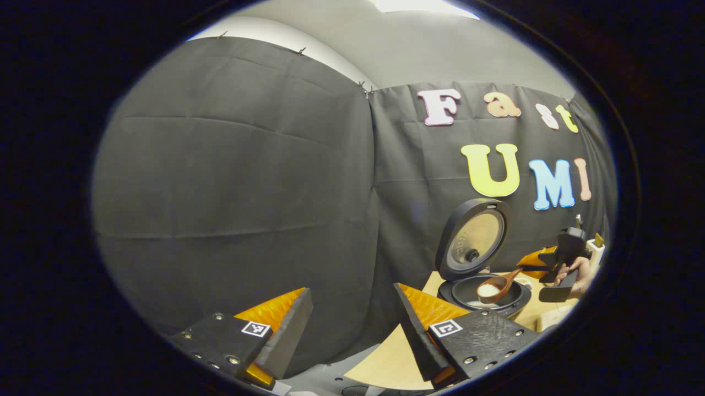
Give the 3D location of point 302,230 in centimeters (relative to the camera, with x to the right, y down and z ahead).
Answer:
(-19.3, 13.1, 65.1)

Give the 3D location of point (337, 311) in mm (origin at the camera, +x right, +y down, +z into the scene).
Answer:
(-73, 628, 713)

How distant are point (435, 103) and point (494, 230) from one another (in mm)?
1008

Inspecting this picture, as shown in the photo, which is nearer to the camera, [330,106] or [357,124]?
[330,106]

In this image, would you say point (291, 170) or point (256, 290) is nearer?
point (256, 290)

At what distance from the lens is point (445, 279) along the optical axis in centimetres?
42.8

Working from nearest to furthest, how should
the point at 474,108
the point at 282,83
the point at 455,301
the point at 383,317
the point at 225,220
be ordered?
1. the point at 455,301
2. the point at 225,220
3. the point at 282,83
4. the point at 474,108
5. the point at 383,317

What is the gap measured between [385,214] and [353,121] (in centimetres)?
66.8

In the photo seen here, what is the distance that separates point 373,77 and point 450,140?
100.07 inches

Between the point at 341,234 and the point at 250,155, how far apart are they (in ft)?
1.79

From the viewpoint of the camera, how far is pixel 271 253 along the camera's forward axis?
0.53 meters

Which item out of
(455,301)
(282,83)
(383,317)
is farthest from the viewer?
(383,317)

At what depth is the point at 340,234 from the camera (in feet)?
2.63

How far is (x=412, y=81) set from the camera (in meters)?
2.20

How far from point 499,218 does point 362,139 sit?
2.938 feet

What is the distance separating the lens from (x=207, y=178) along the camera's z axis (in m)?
0.39

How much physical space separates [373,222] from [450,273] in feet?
1.93

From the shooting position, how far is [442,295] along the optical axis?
0.36 metres

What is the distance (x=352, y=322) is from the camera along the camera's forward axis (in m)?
0.77

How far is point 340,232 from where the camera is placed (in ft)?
2.64

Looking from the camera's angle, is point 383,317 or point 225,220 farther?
point 383,317

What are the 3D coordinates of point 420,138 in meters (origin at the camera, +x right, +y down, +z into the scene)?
(0.416, -0.431, 0.957)

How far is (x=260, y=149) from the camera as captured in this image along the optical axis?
21.08 inches
